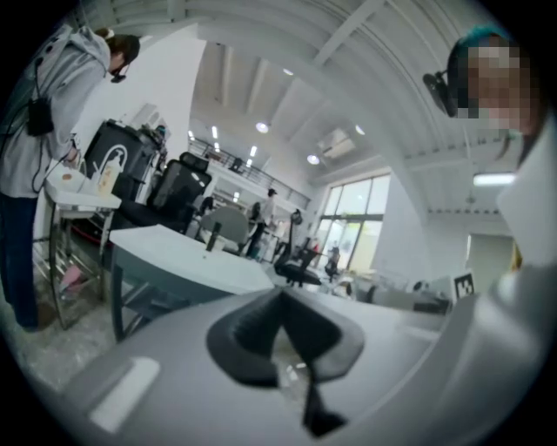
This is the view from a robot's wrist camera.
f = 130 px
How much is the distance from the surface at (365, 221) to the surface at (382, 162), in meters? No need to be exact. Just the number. 2.31
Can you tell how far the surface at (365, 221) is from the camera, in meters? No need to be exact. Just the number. 4.15
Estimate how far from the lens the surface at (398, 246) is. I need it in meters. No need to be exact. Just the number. 2.60
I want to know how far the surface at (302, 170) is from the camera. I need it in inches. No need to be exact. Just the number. 275
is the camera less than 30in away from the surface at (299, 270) No.
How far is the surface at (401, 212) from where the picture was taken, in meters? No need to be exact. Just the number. 2.79
